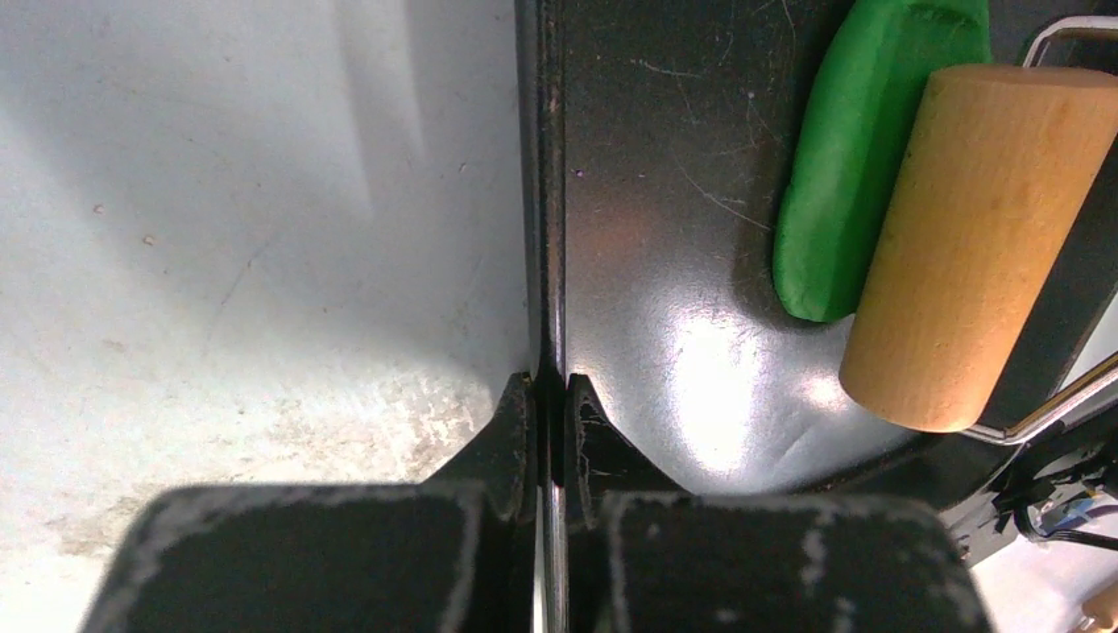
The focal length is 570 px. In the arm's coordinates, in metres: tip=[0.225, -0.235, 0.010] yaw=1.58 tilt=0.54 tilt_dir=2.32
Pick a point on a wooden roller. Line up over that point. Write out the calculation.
Wooden roller: pixel (1014, 128)
Spot straight below the gripper: (545, 374)
Offset right in the picture ≈ 0.098 m
Offset up in the picture ≈ 0.064 m
Picture right, in the arm's axes = (cos(yaw), sin(yaw)) = (cos(1.58), sin(1.58)) = (-0.009, 1.000)
Picture up, in the arm's axes = (-sin(yaw), cos(yaw)) = (-1.000, -0.009)
Move = offset right * picture right + offset up * picture up = 0.098 * (-0.009, 1.000) + 0.064 * (-1.000, -0.009) = (-0.065, 0.097) m
Goal = tip + move = (0.225, -0.235) + (-0.065, 0.097) = (0.160, -0.138) m
Distance to move = sqrt((-0.065)^2 + 0.097^2) = 0.117 m
Lined up to begin with (within 0.02 m)? 0.117 >= 0.02, so no
